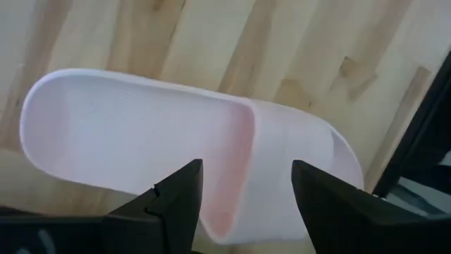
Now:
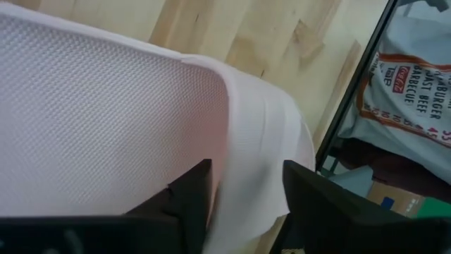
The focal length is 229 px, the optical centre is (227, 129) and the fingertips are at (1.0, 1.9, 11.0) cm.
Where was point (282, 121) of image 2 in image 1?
[308, 140]
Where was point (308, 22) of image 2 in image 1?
[355, 57]
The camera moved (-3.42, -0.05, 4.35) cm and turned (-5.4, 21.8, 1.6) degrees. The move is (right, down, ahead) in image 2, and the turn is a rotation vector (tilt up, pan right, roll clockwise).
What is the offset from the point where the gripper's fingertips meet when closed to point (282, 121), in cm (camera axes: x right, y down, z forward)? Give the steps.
In image 1: (308, 140)
Lens distortion: small
Without the rotation = (308, 140) rotated by (5.4, -21.8, -1.6) degrees = (218, 117)
Shift in x = 218 - 282 = -64 px
Pixels from centre = 218 - 227 = -9 px
Depth = (focal length * move right - pixels from centre * move ahead) / shift = (229 * (-3.42) - (-9) * 4.35) / (-64) = (-783.18 - (-39.15)) / (-64) = -744.03 / (-64) = 11.6 cm
Right of the camera = (x - centre x) * depth / focal length = (282 - 227) * 11.6 / 229 = 2.8 cm
Down from the camera = (y - centre y) * depth / focal length = (121 - 129) * 11.6 / 229 = -0.4 cm
From the fingertips = (right, down, depth) - fingertips = (2.8, -0.4, 11.6) - (1.0, 1.9, 11.0) = (1.8, -2.3, 0.6) cm
Between the fingers? no
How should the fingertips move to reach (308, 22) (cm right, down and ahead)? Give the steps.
In image 1: (355, 57)
Lens distortion: small
Without the rotation = (355, 57) rotated by (5.4, -21.8, -1.6) degrees = (257, 41)
Shift in x = 257 - 308 = -51 px
Pixels from centre = 257 - 227 = 30 px
Depth = (focal length * move right - pixels from centre * move ahead) / shift = (229 * (-3.42) - 30 * 4.35) / (-51) = (-783.18 - 130.5) / (-51) = -913.68 / (-51) = 17.9 cm
Right of the camera = (x - centre x) * depth / focal length = (308 - 227) * 17.9 / 229 = 6.3 cm
Down from the camera = (y - centre y) * depth / focal length = (22 - 129) * 17.9 / 229 = -8.4 cm
From the fingertips = (right, down, depth) - fingertips = (6.3, -8.4, 17.9) - (1.0, 1.9, 11.0) = (5.3, -10.3, 6.9) cm
Between the fingers? no
